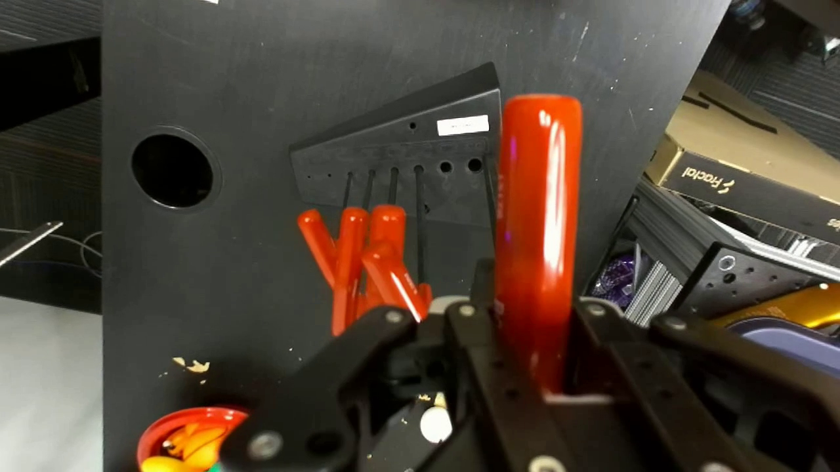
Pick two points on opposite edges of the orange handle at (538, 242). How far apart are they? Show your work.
Actual size ~ 2.1 cm
Edge pixels: (496, 240), (574, 245)
Size in pixels = sqrt((574 - 496)**2 + (245 - 240)**2) = 78 px
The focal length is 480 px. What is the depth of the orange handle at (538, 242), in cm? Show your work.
Distance = focal length * actual size / size in pixels = 480 * 2.1 / 78 = 12.9 cm
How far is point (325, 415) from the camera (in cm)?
8.9
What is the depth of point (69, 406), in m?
1.063
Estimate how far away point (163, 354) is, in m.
0.549
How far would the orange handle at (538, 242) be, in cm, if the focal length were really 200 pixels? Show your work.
Distance = focal length * actual size / size in pixels = 200 * 2.1 / 78 = 5.4 cm
